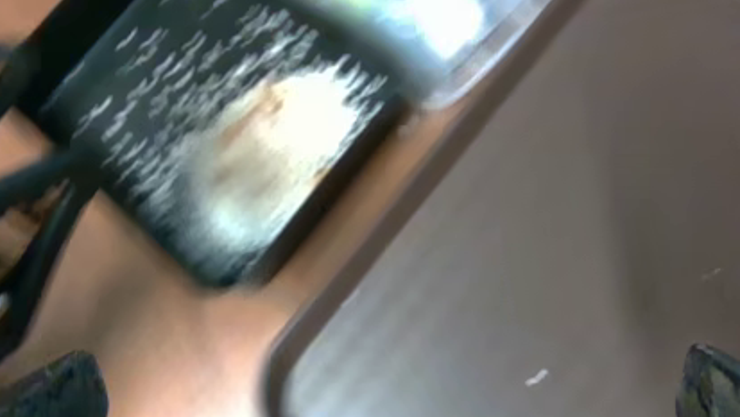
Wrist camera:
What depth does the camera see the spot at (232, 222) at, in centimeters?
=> 38.1 centimeters.
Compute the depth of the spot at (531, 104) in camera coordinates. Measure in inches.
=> 14.1 inches.
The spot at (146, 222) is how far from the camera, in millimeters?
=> 400 millimeters.
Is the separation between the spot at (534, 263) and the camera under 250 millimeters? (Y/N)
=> N.
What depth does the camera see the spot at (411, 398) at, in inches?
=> 12.9 inches.
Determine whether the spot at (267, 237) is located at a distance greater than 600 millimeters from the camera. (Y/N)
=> N.
